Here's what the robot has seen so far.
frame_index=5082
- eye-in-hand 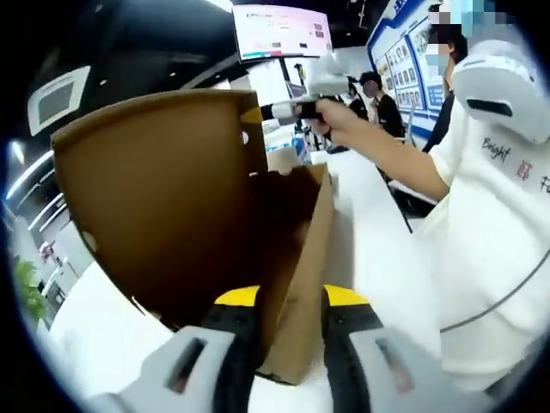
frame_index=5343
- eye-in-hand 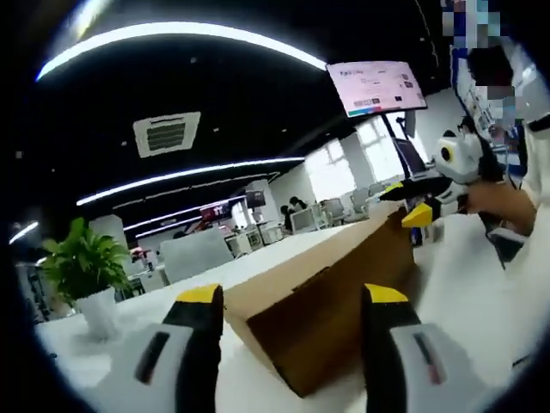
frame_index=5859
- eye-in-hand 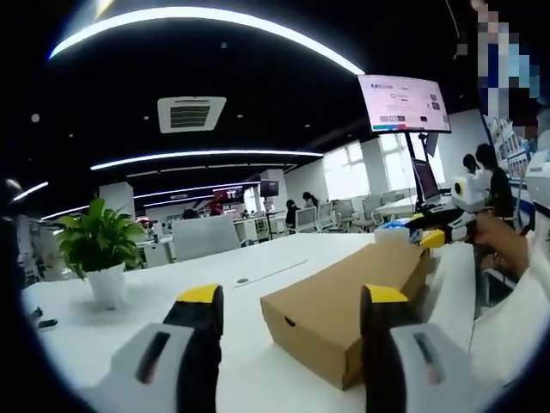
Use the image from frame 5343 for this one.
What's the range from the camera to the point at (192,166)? About 362.1 cm
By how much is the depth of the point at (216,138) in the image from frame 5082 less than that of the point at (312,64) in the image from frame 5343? 152.8 cm
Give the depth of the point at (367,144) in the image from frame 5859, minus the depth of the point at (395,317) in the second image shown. 466.9 cm
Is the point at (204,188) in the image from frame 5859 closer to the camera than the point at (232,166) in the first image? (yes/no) No
